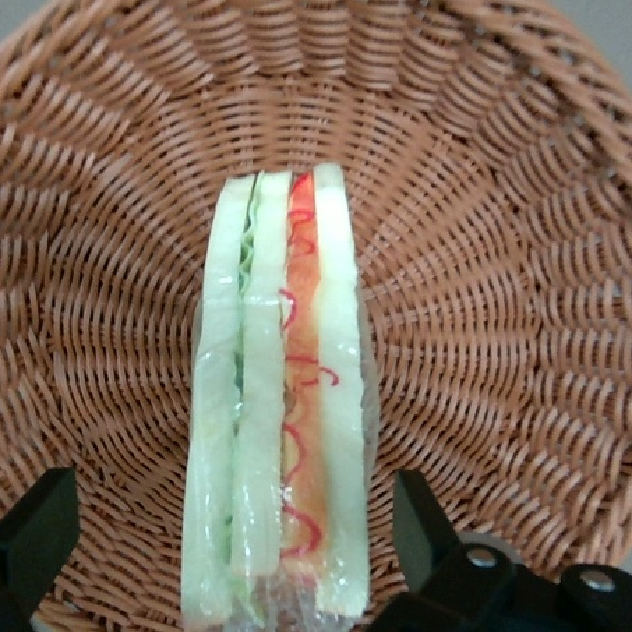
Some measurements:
Question: In the picture, is moving to the basket seen at (x=526, y=313) from the centre a move towards or away from the right edge?
Answer: towards

Question: If you faced the camera, which of your ears, right or left, would be farther from the basket seen at (x=526, y=313)?
Answer: right

